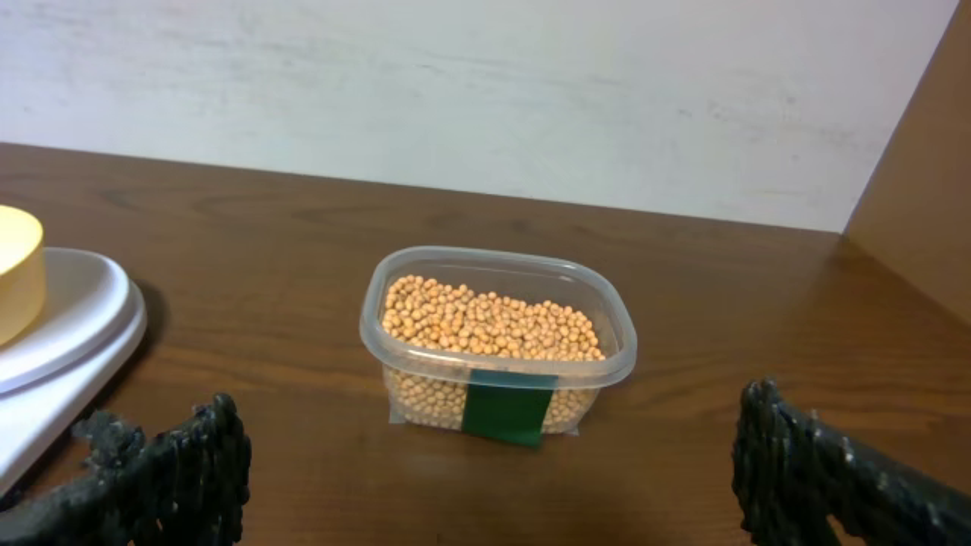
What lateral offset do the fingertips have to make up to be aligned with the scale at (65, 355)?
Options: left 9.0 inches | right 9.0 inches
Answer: left 9.0 inches
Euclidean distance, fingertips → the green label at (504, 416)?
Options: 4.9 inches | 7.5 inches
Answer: 7.5 inches
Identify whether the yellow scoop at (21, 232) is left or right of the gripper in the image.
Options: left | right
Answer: left
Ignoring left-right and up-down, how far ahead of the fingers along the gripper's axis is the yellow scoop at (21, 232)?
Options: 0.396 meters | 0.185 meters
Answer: 0.185 meters
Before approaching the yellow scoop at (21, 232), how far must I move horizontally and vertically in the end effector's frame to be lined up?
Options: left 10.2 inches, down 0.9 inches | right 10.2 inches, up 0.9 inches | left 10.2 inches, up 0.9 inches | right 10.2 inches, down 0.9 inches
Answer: left 10.2 inches, down 0.9 inches
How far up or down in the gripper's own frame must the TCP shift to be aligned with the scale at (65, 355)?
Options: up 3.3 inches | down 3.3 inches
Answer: down 3.3 inches
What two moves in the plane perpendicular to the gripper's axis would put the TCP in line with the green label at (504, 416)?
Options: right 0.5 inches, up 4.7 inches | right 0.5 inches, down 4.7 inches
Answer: right 0.5 inches, down 4.7 inches
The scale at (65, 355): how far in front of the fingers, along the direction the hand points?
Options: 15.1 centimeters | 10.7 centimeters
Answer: 15.1 centimeters
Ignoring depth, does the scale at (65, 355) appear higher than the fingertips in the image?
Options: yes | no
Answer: yes
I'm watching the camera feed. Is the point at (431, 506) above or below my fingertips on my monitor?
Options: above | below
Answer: below
